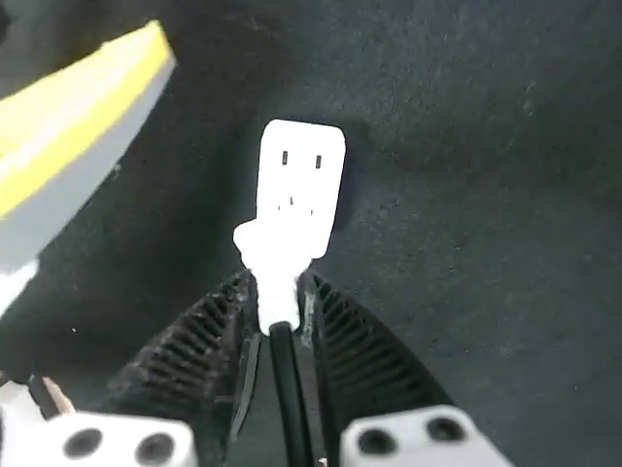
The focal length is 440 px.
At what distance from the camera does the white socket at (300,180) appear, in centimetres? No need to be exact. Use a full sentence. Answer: The white socket at (300,180) sits 16 cm from the camera.
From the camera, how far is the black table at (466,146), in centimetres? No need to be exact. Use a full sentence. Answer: The range from the camera to the black table at (466,146) is 17 cm.
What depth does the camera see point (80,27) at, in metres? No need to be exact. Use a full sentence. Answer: Seen from the camera, point (80,27) lies at a depth of 0.16 m.
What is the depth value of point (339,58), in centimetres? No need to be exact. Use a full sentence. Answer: The distance from the camera to point (339,58) is 16 cm.
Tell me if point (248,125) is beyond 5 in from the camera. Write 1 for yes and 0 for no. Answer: 1
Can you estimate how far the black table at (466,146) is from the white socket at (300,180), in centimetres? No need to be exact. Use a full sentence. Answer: Between the white socket at (300,180) and the black table at (466,146), the distance is 7 cm.
